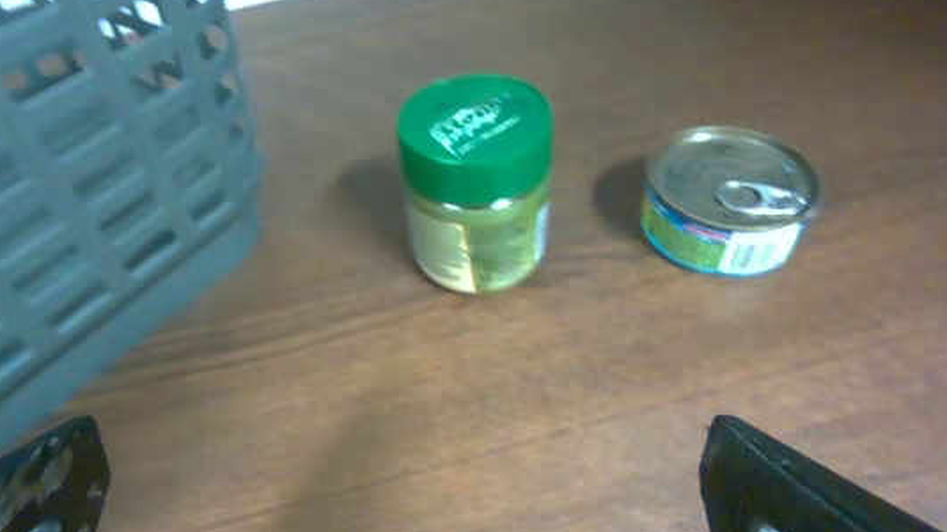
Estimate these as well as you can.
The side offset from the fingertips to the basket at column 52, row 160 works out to 0.132 meters left.
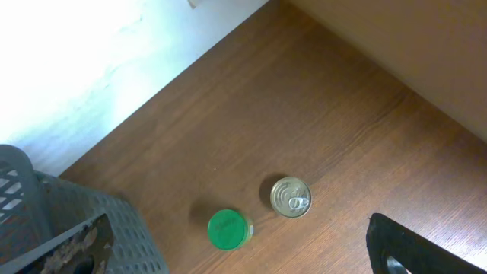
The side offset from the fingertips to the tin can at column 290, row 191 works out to 0.089 meters right.
